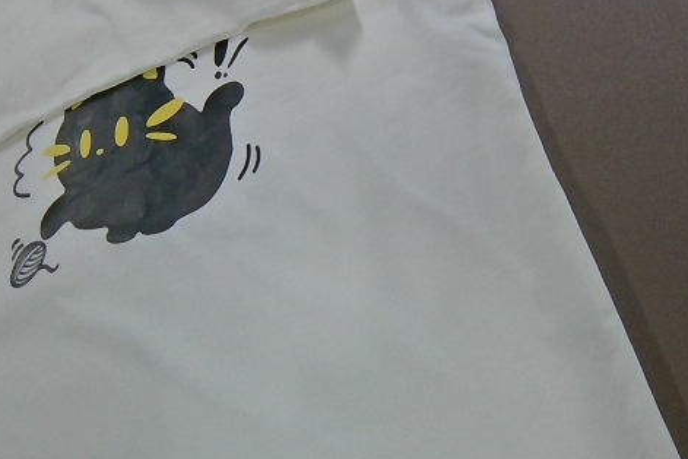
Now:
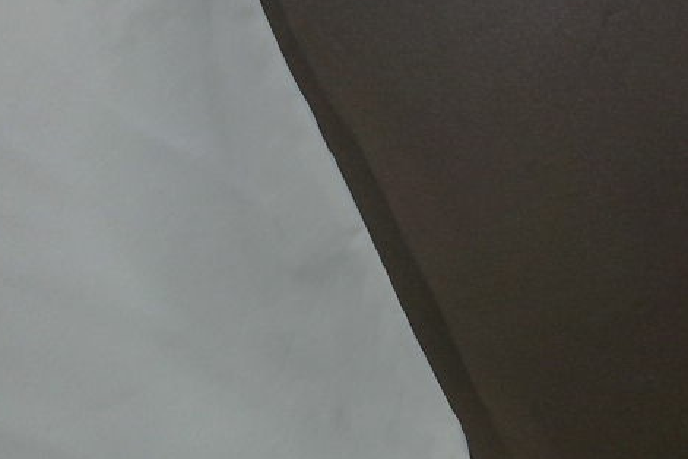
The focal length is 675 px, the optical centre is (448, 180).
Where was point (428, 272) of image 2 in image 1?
[670, 357]
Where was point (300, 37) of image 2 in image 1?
[558, 132]
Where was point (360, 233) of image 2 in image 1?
[610, 314]
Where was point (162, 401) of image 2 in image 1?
[431, 428]
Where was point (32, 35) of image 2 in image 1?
[318, 98]
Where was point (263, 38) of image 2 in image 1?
[525, 129]
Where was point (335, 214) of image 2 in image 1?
[588, 294]
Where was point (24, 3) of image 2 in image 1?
[309, 68]
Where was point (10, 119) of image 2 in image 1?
[299, 168]
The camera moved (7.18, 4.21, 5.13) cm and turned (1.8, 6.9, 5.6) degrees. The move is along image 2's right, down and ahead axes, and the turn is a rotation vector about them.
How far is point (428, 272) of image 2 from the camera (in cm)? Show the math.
Match in image 1: (670, 357)
Lens distortion: small
Corrected for the turn = (670, 357) rotated by (-1.8, -6.9, -5.6) degrees = (601, 355)
Shift in x = 601 - 428 = 173 px
Pixels from centre = 601 - 448 = 153 px
Depth = (focal length * move right - pixels from centre * move ahead) / shift = (675 * 7.18 - 153 * 5.13) / 173 = (4846.5 - 784.89) / 173 = 4061.61 / 173 = 23.5 cm
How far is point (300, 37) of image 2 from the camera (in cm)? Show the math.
Match in image 1: (558, 132)
Lens distortion: small
Corrected for the turn = (558, 132) rotated by (-1.8, -6.9, -5.6) degrees = (472, 147)
Shift in x = 472 - 300 = 172 px
Pixels from centre = 472 - 448 = 24 px
Depth = (focal length * move right - pixels from centre * move ahead) / shift = (675 * 7.18 - 24 * 5.13) / 172 = (4846.5 - 123.12) / 172 = 4723.38 / 172 = 27.5 cm
